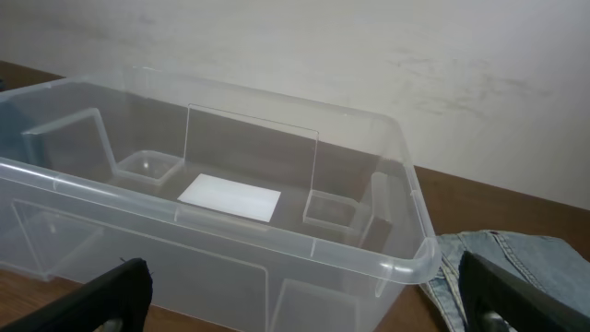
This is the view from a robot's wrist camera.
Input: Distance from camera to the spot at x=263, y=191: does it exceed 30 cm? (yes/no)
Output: Yes
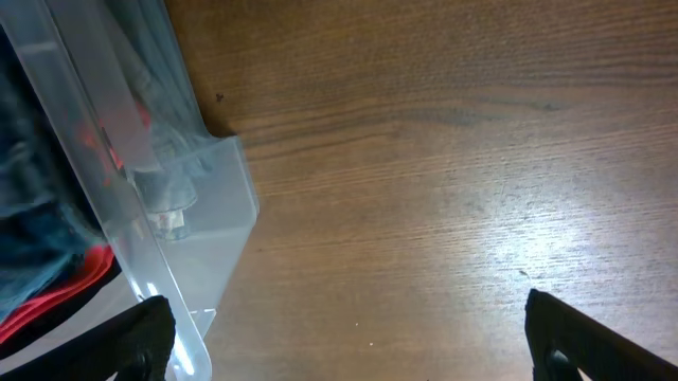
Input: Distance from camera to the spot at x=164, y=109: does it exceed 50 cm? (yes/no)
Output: No
